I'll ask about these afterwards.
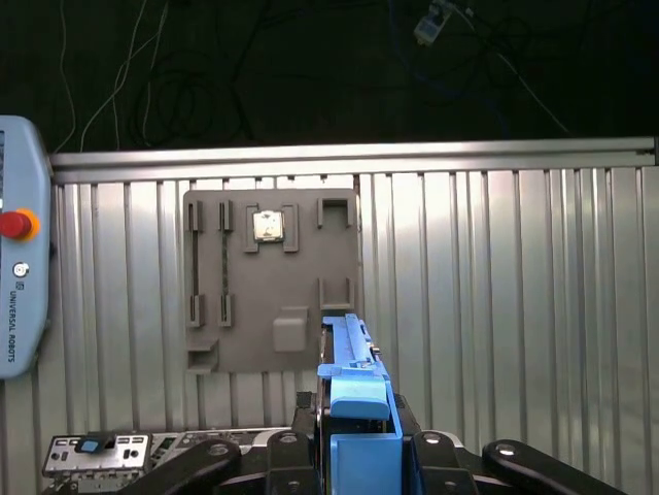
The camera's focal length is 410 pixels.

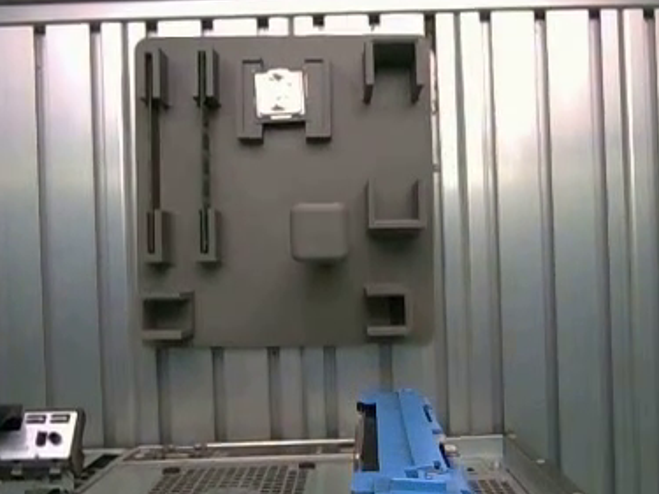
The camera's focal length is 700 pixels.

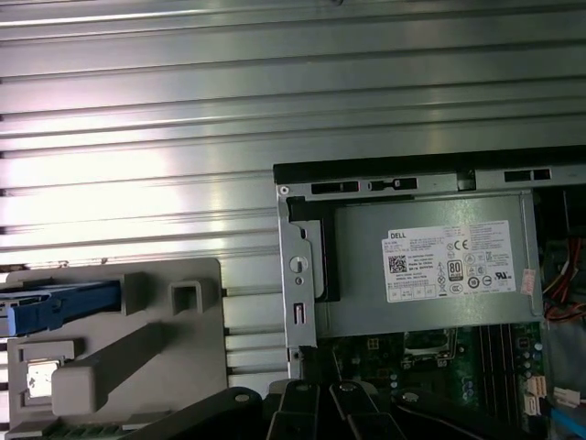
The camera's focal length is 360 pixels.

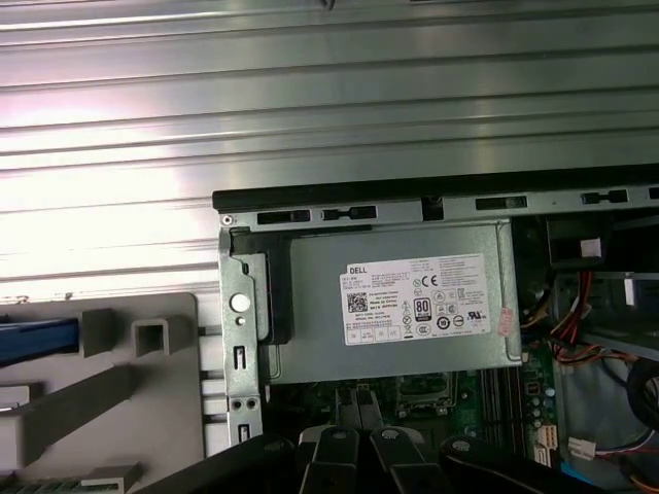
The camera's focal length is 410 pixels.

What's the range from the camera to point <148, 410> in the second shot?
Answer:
approximately 491 mm
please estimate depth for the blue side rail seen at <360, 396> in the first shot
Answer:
approximately 126 mm
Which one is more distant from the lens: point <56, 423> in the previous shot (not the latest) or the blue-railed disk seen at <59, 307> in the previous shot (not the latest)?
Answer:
point <56, 423> in the previous shot (not the latest)
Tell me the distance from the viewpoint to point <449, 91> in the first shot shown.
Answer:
approximately 1339 mm
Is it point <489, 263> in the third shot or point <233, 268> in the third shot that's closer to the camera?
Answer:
point <489, 263> in the third shot
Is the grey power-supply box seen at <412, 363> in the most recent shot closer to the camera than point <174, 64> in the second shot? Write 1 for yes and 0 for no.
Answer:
1
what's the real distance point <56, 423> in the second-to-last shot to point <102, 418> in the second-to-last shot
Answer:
approximately 42 mm
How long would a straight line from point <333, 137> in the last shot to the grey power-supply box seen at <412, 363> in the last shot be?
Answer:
approximately 234 mm
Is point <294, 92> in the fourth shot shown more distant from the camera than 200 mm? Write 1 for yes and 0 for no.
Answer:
1
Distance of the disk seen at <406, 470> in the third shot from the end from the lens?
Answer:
approximately 147 mm
